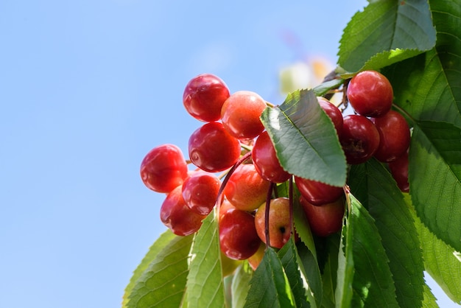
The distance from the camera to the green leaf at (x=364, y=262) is 358 mm.
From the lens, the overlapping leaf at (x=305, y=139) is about 352 mm away.
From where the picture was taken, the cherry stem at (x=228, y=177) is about 413 mm away.
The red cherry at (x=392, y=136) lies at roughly 404 mm from the camera.
